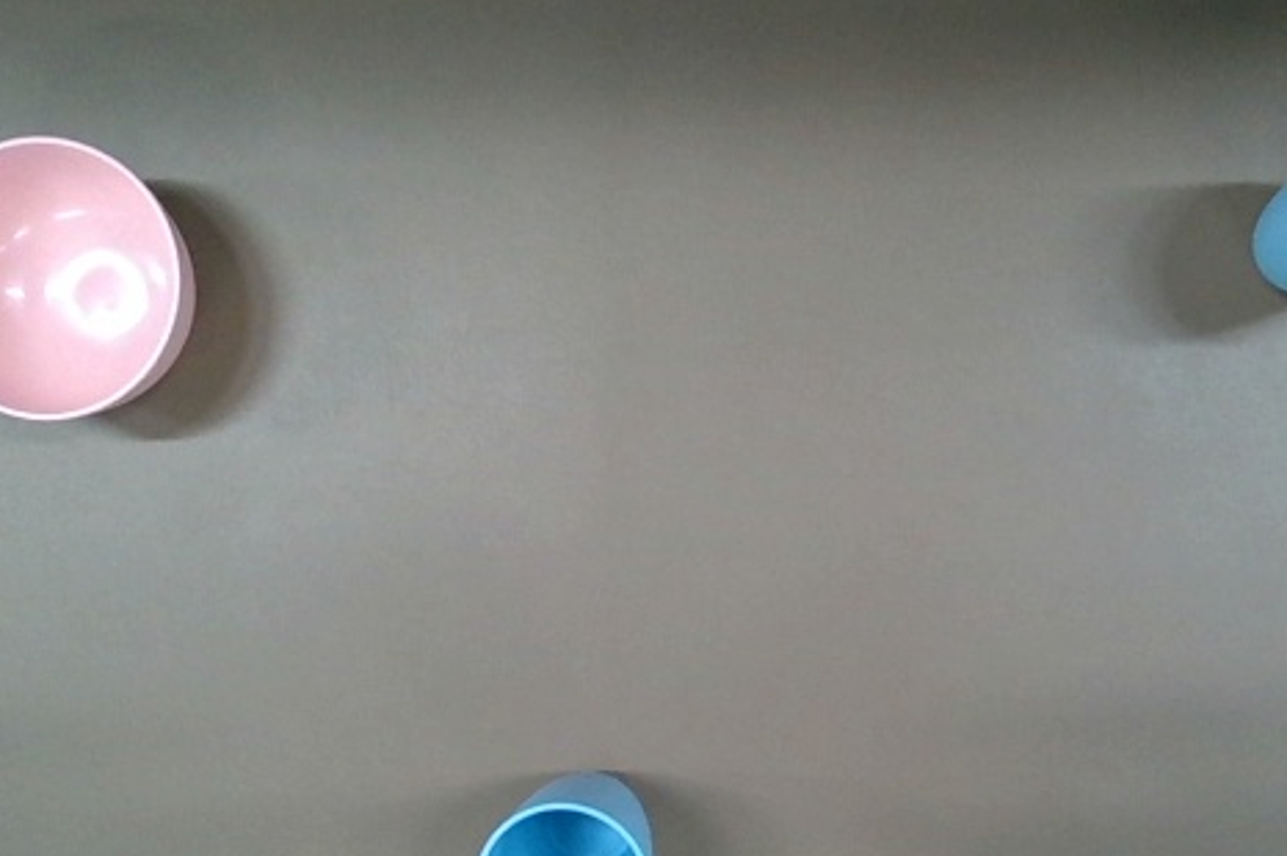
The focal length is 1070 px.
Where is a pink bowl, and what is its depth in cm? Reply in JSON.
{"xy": [53, 296], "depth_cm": 54.9}
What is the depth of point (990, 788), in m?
0.57
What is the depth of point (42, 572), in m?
0.58
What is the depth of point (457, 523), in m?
0.57
